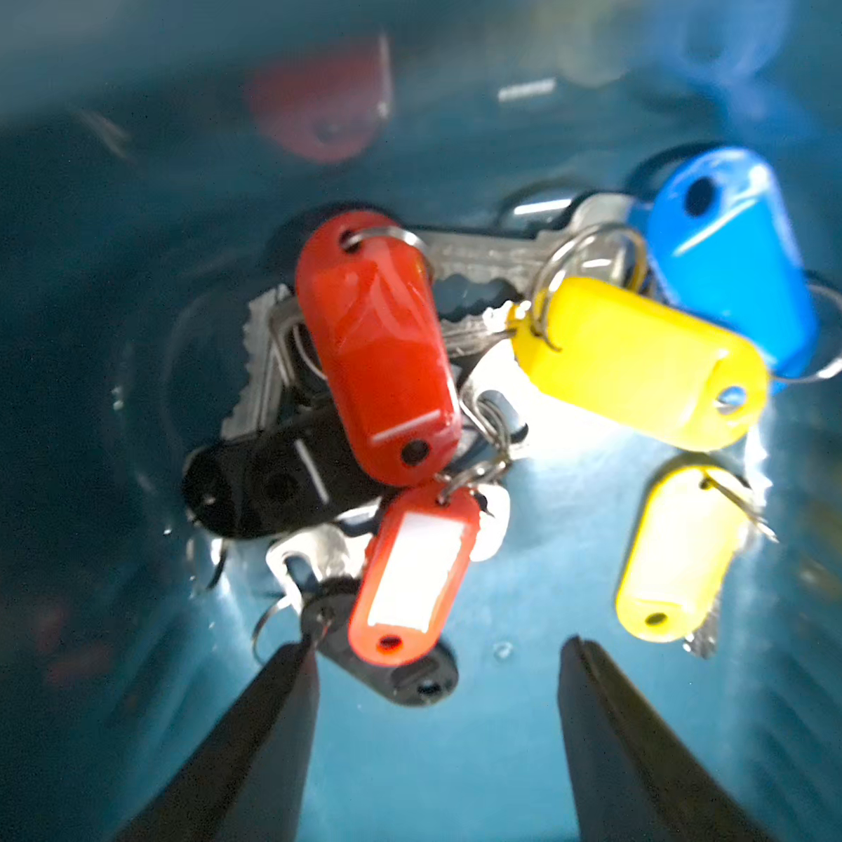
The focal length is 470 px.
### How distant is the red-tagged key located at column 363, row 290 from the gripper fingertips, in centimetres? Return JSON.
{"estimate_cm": 7.1}

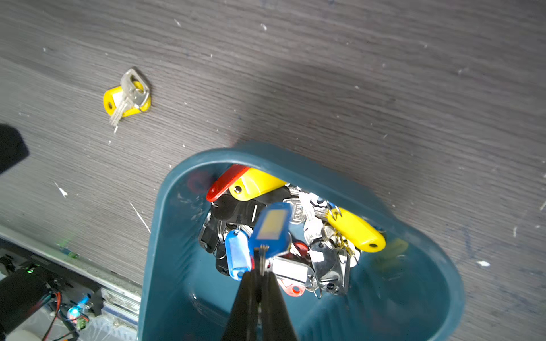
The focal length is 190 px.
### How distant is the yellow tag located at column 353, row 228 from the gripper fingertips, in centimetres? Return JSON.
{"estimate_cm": 7.7}

